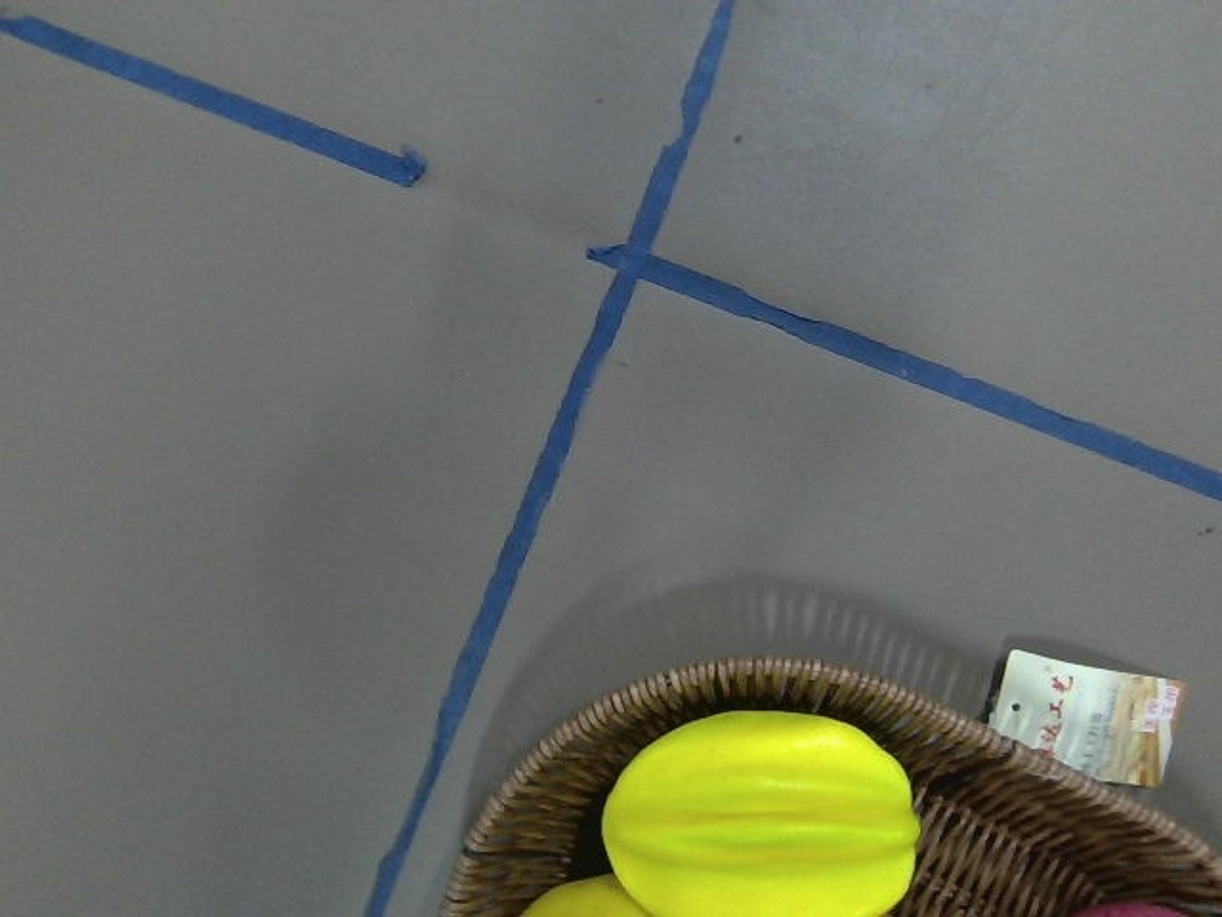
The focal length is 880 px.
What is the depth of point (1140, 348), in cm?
33.5
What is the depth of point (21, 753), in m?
0.358
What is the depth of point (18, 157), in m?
0.348
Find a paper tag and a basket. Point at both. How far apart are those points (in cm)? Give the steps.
Paper tag: at (1104, 721), depth ≈ 33.1 cm
Basket: at (1024, 839), depth ≈ 33.1 cm
Difference across the image ≈ 5.4 cm
Depth difference = 33.1 - 33.1 = 0.0 cm
Straight-line distance = sqrt(difference across the image^2 + depth difference^2) = sqrt(5.4^2 + 0.0^2) = 5.4 cm
